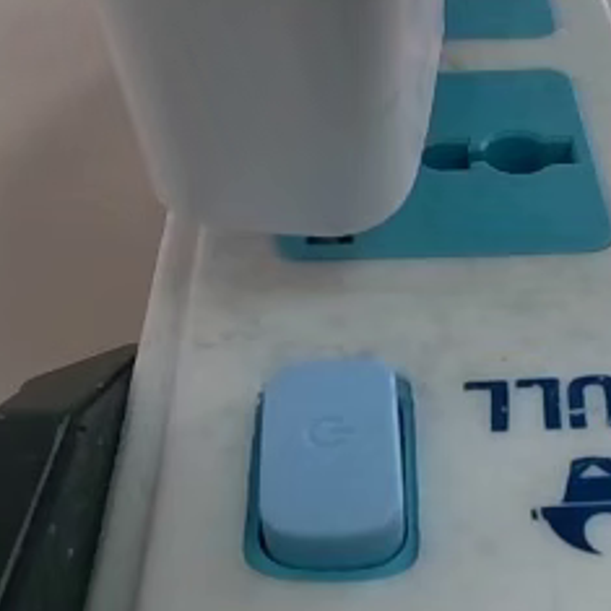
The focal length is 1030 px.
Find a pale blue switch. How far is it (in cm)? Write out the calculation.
Position in the image: (328, 453)
Endpoints: (261, 465), (401, 465)
Apparent span = 401 - 261 = 140 px
Actual span ≈ 1.0 cm
Distance from the camera = focal length · actual span / apparent span = 1030 · 1.0 / 140 = 7.4 cm
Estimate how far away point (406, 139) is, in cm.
8.8
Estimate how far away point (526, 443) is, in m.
0.08
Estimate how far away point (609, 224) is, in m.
0.10
